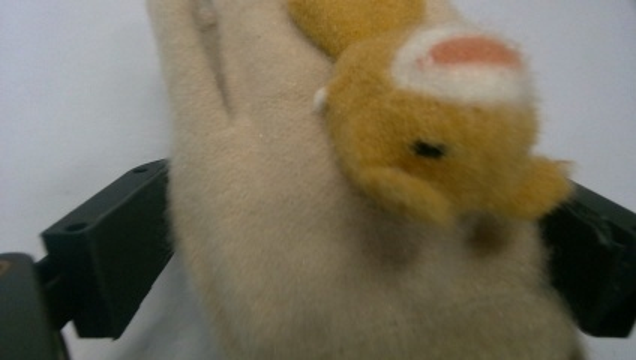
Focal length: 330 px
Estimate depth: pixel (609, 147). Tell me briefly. Somewhere near 12.7 centimetres.
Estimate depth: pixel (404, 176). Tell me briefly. Somewhere near 6.5 centimetres.
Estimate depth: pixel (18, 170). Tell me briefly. Somewhere near 10.6 centimetres.
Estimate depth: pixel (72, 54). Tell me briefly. Somewhere near 12.1 centimetres.
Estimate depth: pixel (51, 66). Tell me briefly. Somewhere near 11.8 centimetres.
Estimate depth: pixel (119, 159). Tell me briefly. Somewhere near 10.9 centimetres.
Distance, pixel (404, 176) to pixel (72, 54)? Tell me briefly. Just about 13.1 centimetres.
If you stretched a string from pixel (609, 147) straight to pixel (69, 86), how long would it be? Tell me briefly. My estimate is 20.6 centimetres.
